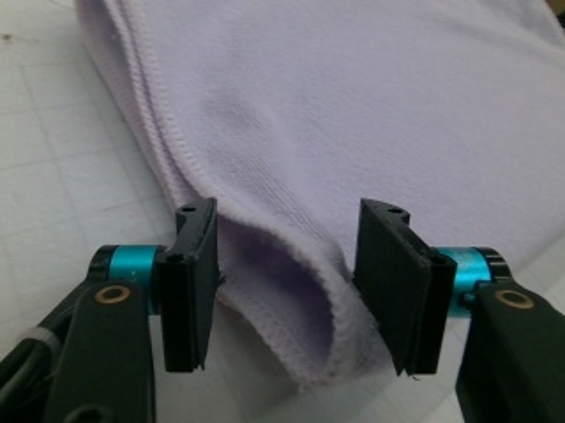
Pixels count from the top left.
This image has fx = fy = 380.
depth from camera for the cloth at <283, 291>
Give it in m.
About 0.095 meters from the camera.
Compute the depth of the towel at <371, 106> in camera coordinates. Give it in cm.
Roughly 19.5 centimeters.
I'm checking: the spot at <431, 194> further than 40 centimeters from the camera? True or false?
False.
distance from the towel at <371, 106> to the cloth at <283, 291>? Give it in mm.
approx 131 millimeters
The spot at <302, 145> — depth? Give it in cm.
The depth is 15.9 centimeters.
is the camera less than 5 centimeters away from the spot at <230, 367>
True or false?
False.
